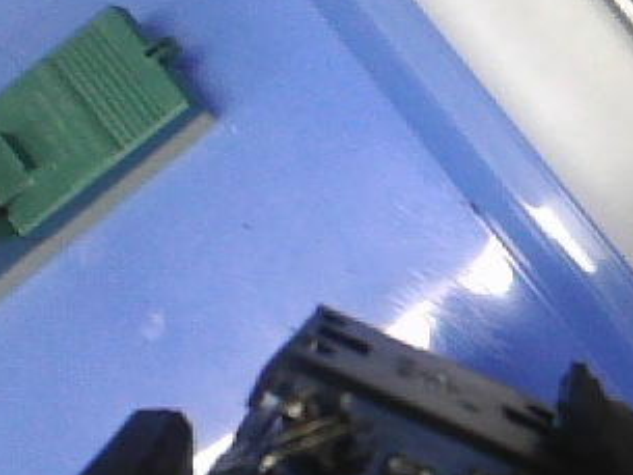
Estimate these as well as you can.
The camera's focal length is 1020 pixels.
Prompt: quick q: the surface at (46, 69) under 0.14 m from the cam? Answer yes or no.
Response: No.

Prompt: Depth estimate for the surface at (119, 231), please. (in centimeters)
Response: 34.6 cm.

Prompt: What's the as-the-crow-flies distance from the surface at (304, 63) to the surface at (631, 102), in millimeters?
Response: 107 mm.

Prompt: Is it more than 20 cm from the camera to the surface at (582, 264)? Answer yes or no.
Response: Yes.

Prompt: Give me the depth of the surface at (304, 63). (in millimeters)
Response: 338 mm.

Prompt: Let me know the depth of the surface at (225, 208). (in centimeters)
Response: 34.0 cm.

